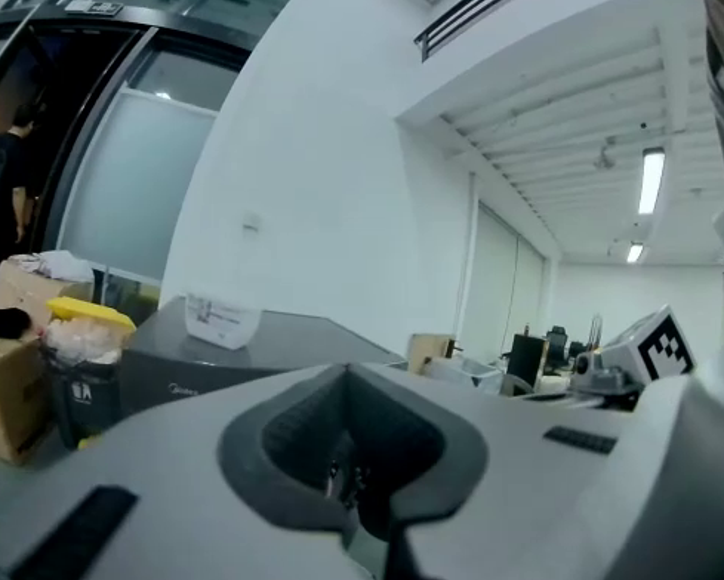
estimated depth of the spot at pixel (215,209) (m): 0.947
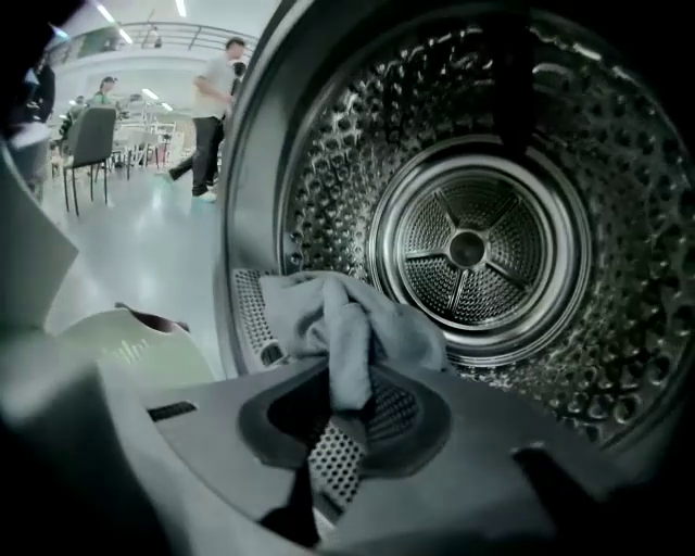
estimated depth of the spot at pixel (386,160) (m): 0.373
